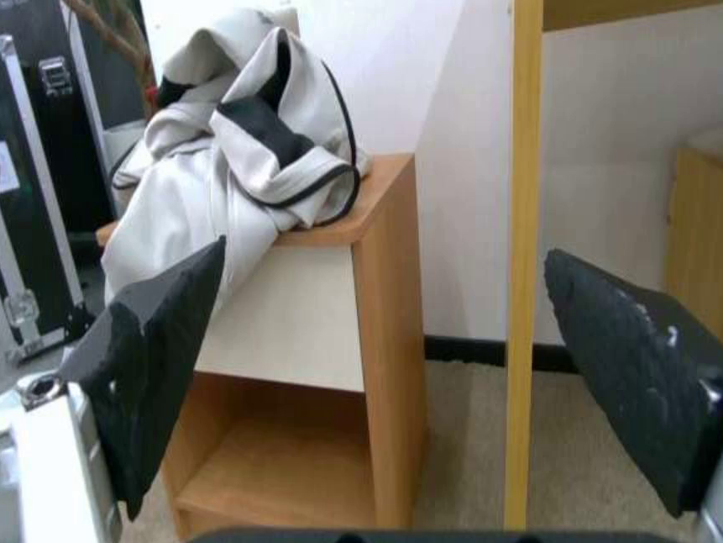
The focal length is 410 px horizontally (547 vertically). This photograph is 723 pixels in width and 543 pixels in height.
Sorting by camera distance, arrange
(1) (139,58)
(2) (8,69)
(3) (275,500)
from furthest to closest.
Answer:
(1) (139,58) → (2) (8,69) → (3) (275,500)

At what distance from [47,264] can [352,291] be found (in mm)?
1335

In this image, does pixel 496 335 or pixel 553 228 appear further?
pixel 496 335

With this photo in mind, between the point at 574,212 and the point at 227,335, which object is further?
the point at 574,212

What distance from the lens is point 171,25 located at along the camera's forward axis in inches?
41.27

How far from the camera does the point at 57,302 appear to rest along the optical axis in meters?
1.350

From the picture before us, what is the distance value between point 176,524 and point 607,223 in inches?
37.12

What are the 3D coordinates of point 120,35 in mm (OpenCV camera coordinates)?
(-918, -673, 1524)

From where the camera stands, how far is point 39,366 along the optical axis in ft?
4.206

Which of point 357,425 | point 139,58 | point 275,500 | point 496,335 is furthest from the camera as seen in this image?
point 139,58

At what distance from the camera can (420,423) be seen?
78.8cm

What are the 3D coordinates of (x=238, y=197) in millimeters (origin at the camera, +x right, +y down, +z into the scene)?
(-135, -61, 450)

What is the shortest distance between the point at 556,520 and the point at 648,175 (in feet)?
1.718

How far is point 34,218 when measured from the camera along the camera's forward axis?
1.295 metres

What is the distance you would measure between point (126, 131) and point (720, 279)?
161.4 centimetres

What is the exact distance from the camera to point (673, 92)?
0.758 m

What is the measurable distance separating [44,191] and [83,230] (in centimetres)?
31.2

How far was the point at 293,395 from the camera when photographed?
896 millimetres

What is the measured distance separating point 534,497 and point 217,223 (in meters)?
0.645

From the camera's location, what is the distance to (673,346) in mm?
81

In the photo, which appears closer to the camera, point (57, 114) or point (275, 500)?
point (275, 500)

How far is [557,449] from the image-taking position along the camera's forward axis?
0.816m

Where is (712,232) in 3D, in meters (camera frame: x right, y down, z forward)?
(0.552, -0.046, 0.652)
